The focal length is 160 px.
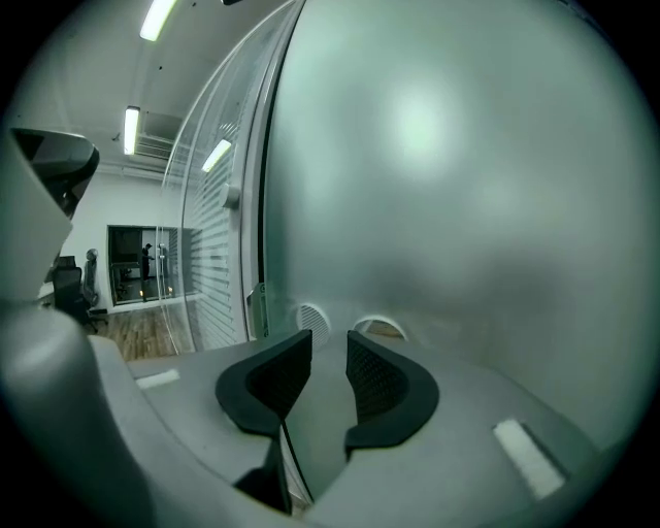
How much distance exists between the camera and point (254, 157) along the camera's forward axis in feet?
0.542

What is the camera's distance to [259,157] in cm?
16.9

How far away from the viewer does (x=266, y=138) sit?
174 millimetres

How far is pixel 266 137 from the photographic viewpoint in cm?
17.4

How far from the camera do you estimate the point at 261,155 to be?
17.1cm

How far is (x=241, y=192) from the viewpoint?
0.174m
